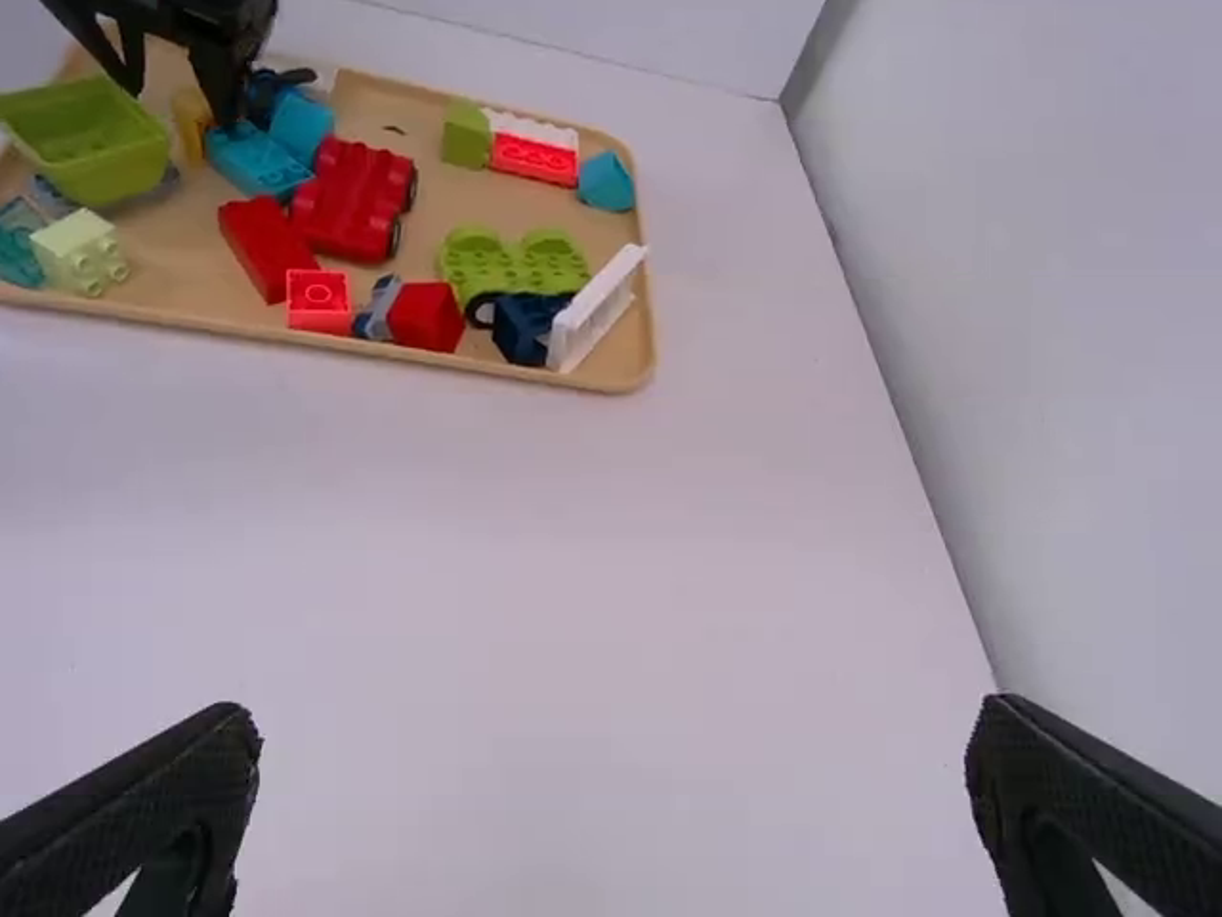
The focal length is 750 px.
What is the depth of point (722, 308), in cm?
53.4
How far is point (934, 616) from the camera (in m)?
0.43
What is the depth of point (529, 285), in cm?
45.3
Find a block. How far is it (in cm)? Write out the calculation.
Pixel: (270, 249)
Edge pixels: (239, 262), (291, 227)
Span in the image = sqrt((291 - 239)**2 + (262 - 227)**2) = 63 px
True span ~ 3.5 cm
Distance = focal length * true span / span in the image = 750 * 3.5 / 63 = 41.7 cm
